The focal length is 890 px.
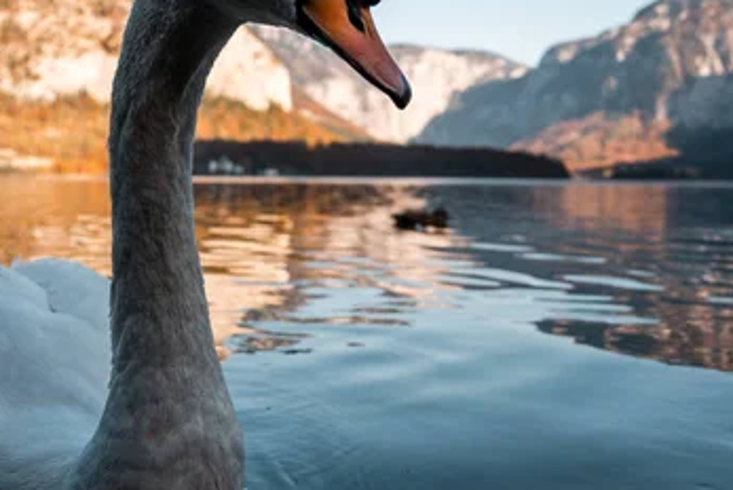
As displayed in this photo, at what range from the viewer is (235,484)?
3.65 m

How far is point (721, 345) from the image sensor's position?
8.66 meters

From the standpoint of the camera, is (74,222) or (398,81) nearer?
(398,81)

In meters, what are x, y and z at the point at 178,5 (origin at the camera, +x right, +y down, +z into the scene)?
(-0.68, -0.86, 3.23)

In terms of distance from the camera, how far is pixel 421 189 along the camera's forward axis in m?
72.3

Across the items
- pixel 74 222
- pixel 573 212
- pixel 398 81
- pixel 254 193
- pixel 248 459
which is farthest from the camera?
pixel 254 193

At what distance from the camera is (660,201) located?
5396 centimetres

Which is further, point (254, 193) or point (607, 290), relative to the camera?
point (254, 193)

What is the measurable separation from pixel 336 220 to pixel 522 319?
62.0 ft

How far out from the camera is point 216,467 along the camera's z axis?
11.5 feet

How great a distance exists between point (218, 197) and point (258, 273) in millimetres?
33421

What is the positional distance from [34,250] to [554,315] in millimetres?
11233

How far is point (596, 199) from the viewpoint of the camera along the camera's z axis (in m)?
55.8

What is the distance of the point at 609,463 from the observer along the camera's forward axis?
4.89 m

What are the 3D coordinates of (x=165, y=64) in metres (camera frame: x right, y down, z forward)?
(-0.75, -0.68, 3.36)

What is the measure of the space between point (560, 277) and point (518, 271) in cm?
99

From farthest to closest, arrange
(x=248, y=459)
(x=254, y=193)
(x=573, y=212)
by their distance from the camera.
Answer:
1. (x=254, y=193)
2. (x=573, y=212)
3. (x=248, y=459)

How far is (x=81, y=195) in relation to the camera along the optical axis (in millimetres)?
47954

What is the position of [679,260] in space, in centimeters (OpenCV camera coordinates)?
(628, 32, 1781)

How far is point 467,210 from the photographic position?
39401 millimetres

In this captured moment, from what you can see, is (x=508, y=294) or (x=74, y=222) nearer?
(x=508, y=294)

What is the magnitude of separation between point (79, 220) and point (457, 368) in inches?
840

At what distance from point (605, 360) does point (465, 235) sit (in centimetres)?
1631
